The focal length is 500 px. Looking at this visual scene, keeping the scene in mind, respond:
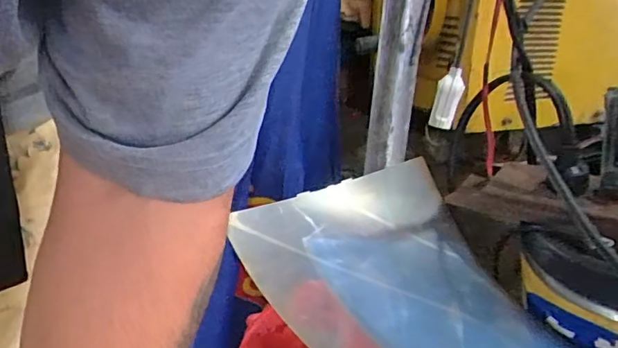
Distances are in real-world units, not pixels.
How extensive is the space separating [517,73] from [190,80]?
0.379 m

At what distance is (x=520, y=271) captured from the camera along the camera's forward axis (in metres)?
0.561

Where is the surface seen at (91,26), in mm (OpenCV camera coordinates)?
(-84, -56, 192)

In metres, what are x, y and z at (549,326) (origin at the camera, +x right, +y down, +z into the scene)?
(0.253, 0.161, 0.527)

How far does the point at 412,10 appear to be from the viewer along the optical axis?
0.531m

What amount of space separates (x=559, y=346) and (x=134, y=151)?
0.486 metres

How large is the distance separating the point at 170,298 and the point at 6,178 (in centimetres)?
18.6

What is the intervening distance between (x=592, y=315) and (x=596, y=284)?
32 millimetres

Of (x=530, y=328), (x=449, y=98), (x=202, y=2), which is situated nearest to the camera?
(x=202, y=2)

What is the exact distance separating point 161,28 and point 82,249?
0.120 metres

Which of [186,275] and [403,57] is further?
[403,57]

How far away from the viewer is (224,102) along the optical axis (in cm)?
22.1

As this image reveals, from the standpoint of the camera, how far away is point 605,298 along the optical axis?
1.532 ft

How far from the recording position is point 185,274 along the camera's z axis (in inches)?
9.46

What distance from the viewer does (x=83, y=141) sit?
0.220m

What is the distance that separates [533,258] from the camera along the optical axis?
20.86 inches

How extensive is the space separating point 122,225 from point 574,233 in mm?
395

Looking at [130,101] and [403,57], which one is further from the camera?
[403,57]

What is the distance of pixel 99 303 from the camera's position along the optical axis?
238mm

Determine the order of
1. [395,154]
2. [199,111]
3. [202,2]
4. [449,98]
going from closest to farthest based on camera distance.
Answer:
[202,2] < [199,111] < [449,98] < [395,154]

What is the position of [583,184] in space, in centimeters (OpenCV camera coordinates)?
(26.6, 1.0, 48.5)

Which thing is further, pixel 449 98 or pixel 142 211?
pixel 449 98

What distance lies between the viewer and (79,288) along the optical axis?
24.1 centimetres
